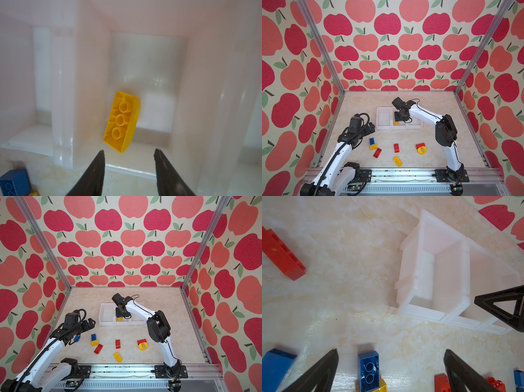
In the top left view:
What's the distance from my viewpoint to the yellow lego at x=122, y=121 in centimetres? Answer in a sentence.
The camera is 14.3 cm from the yellow lego at x=122, y=121.
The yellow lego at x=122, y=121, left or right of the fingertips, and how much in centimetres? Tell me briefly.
For the yellow lego at x=122, y=121: 0.7 cm left.
